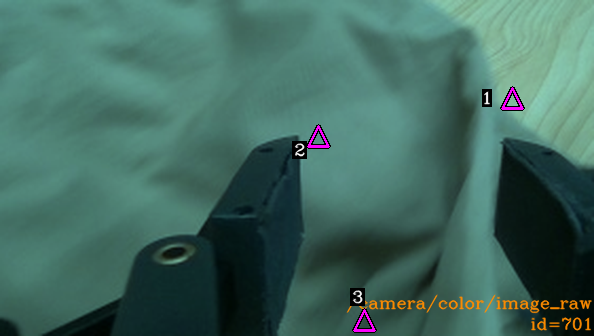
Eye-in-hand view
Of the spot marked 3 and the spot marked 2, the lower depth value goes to the spot marked 3.
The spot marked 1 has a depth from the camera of 9.8 in.
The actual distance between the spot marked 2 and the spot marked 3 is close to 3.2 in.
